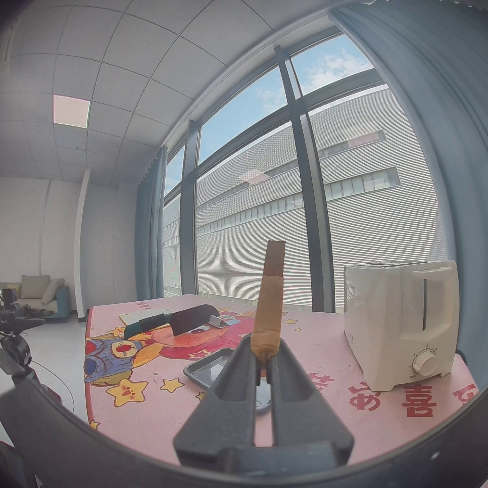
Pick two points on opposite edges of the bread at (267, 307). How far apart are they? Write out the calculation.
Actual size ≈ 1.3 cm
Edges: (256, 307), (282, 309)
Size in pixels = sqrt((282 - 256)^2 + (309 - 307)^2) = 26 px
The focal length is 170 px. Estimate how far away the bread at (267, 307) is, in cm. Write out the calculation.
Depth = focal length * actual size / size in pixels = 170 * 1.3 / 26 = 8.5 cm
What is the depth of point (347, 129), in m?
0.796
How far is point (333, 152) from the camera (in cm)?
85.9
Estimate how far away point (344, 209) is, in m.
0.838
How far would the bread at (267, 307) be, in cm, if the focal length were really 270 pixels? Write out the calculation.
Depth = focal length * actual size / size in pixels = 270 * 1.3 / 26 = 13.5 cm
